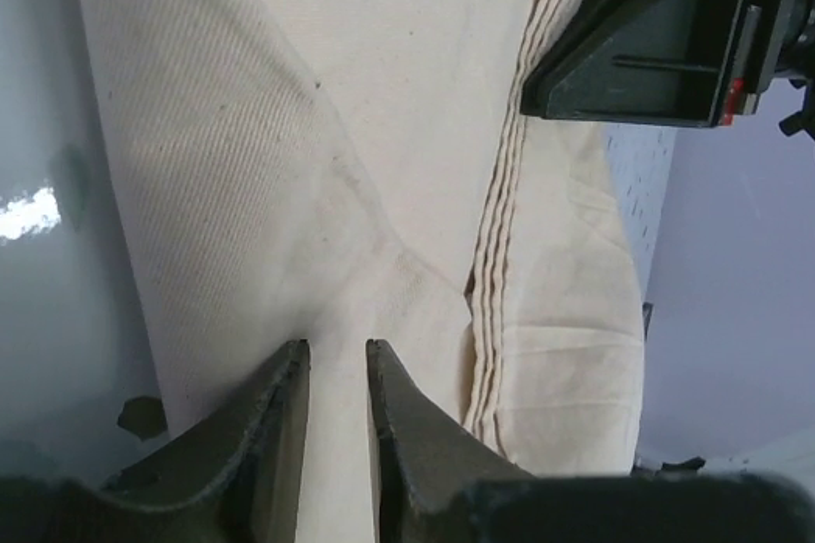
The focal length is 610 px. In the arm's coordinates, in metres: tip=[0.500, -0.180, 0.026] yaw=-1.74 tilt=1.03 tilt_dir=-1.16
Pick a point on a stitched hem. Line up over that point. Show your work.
Stitched hem: pixel (493, 257)
Going straight down, the gripper lands at: (312, 335)
Offset right in the picture ≈ 0.115 m
Offset up in the picture ≈ -0.016 m (as if seen from straight overhead; perspective puts the point's pixel above the landing spot)
Picture right, in the arm's axes = (cos(yaw), sin(yaw)) = (cos(-1.74), sin(-1.74)) = (-0.168, -0.986)
Picture up, in the arm's axes = (-sin(yaw), cos(yaw)) = (0.986, -0.168)
Move = offset right × picture right + offset up × picture up = 0.115 × (-0.168, -0.986) + (-0.016) × (0.986, -0.168) = (-0.035, -0.111) m
Target = tip + move = (0.500, -0.180) + (-0.035, -0.111) = (0.465, -0.291) m
Distance to move = √((-0.035)² + (-0.111)²) = 0.116 m
Lined up to begin with (within 0.02 m)? 0.116 ≥ 0.02, so no
